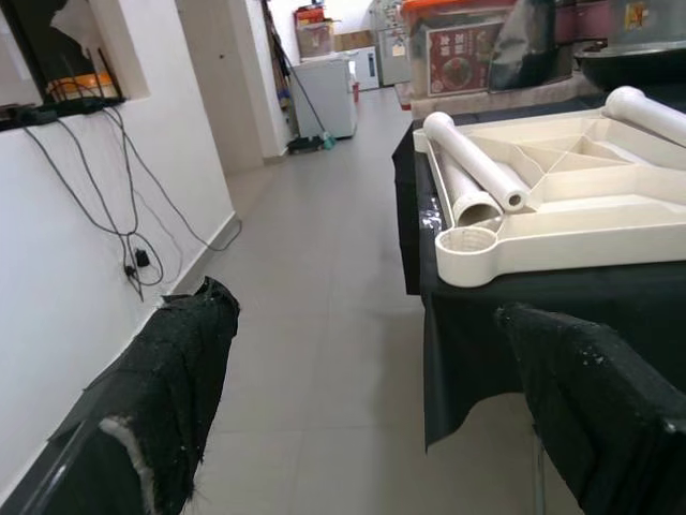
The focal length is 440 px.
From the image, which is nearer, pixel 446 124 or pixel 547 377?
pixel 547 377

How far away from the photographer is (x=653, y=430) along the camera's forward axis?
60 millimetres

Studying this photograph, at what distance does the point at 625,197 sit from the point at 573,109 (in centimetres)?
53.4

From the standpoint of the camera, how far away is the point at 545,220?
1.358 feet

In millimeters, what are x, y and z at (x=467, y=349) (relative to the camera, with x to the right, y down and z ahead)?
(109, 80, 393)

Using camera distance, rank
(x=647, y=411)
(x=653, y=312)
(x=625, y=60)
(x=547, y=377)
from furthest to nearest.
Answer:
(x=625, y=60) → (x=653, y=312) → (x=547, y=377) → (x=647, y=411)

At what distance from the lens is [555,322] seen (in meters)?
0.084

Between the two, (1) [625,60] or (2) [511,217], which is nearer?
(2) [511,217]

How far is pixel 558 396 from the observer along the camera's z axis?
0.079 metres

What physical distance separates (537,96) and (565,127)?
74.3cm

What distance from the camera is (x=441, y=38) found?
136.9cm

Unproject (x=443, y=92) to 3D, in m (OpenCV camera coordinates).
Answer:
(0.320, -0.551, 1.442)

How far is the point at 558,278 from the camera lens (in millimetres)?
379

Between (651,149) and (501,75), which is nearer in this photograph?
(651,149)

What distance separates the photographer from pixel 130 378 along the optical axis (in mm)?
64

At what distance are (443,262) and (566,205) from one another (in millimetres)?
207

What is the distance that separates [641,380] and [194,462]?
0.242 ft

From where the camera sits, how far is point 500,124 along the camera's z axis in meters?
0.787

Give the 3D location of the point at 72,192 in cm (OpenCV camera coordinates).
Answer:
(-87.9, -21.6, 139.9)

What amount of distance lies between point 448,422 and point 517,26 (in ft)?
4.377

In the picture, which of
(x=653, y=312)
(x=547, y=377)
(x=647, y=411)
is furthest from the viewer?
(x=653, y=312)

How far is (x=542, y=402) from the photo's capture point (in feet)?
0.275
